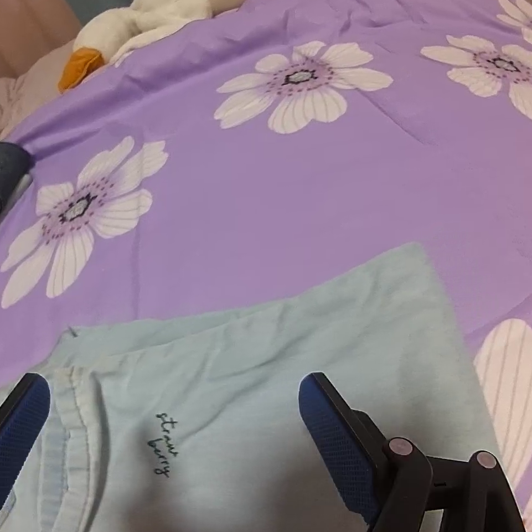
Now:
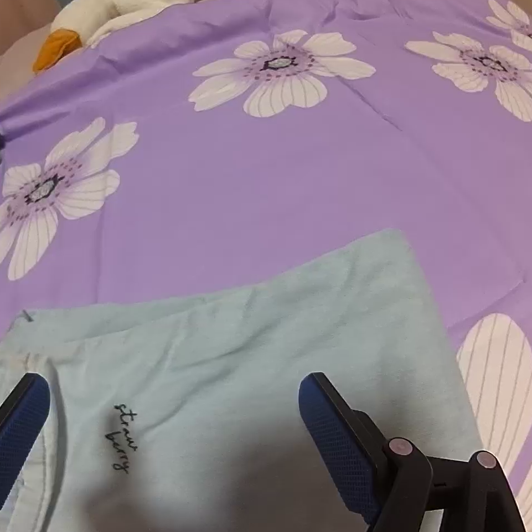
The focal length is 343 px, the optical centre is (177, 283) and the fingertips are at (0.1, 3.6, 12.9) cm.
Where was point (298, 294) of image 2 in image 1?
[327, 307]
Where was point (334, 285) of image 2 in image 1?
[359, 298]
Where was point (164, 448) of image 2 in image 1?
[203, 453]
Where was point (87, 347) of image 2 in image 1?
[130, 360]
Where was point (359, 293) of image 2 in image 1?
[382, 304]
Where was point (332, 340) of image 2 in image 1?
[359, 349]
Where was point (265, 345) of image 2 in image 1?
[297, 355]
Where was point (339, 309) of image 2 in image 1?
[364, 320]
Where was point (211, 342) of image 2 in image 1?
[246, 353]
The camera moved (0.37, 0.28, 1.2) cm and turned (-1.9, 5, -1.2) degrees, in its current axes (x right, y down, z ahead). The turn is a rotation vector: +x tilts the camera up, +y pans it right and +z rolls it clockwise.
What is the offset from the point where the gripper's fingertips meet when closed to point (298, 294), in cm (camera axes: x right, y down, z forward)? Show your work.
Same point in image 1: (327, 307)
Lens distortion: too large to triangulate
Estimated depth ≈ 14.4 cm
Right of the camera ≈ 5.3 cm
Down from the camera ≈ 0.5 cm
From the fingertips = (right, down, depth) − fingertips = (5.3, 0.5, 14.4) − (0.1, 3.6, 12.9) = (5.2, -3.1, 1.5) cm
Between the fingers? no
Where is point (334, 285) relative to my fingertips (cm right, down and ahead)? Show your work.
Same point in image 1: (359, 298)
Lens distortion: too large to triangulate
Estimated depth ≈ 13.9 cm
Right of the camera ≈ 6.9 cm
Down from the camera ≈ 0.1 cm
From the fingertips = (right, down, depth) − fingertips = (6.9, 0.1, 13.9) − (0.1, 3.6, 12.9) = (6.8, -3.5, 1.0) cm
Between the fingers? no
